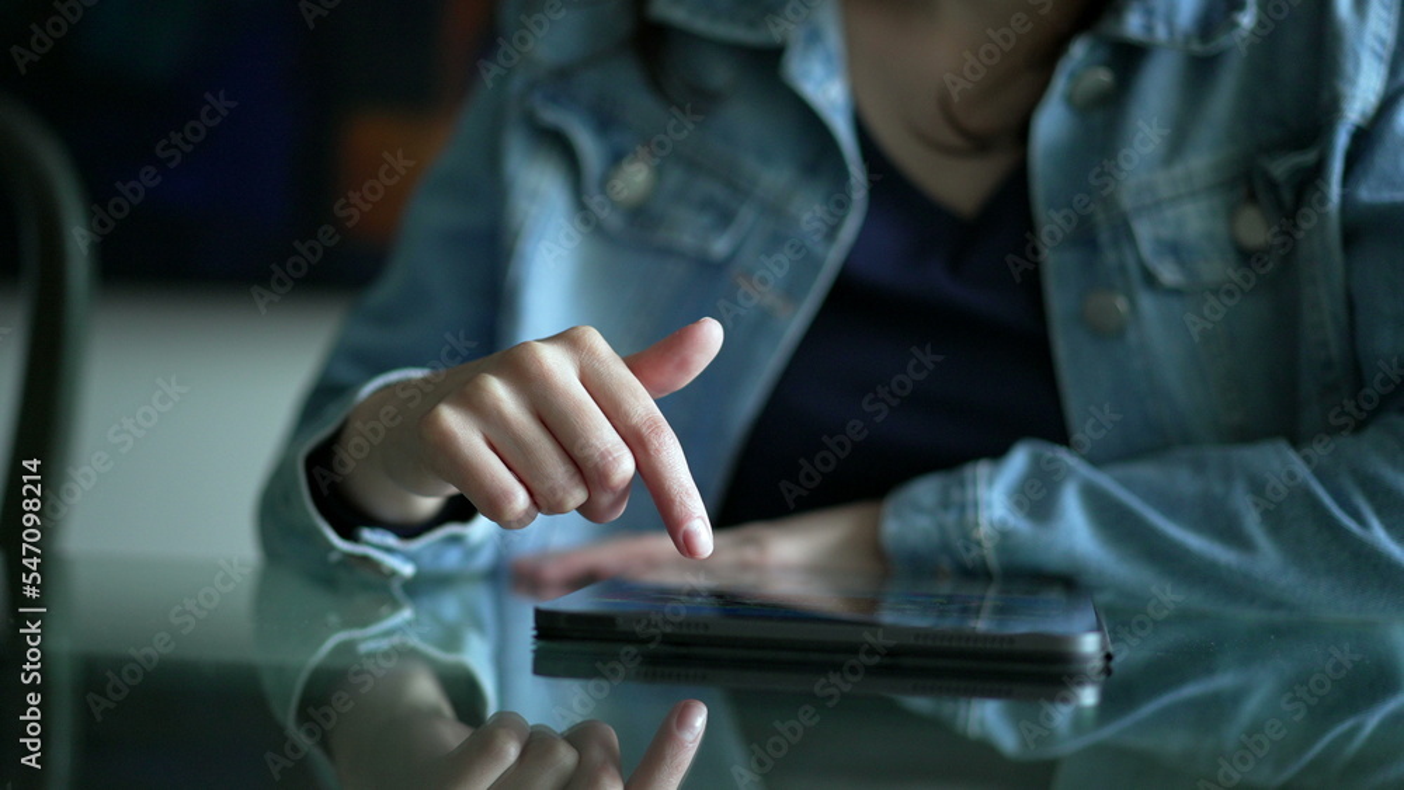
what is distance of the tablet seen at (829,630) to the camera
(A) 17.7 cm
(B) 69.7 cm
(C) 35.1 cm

B

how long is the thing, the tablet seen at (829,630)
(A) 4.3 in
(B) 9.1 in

B

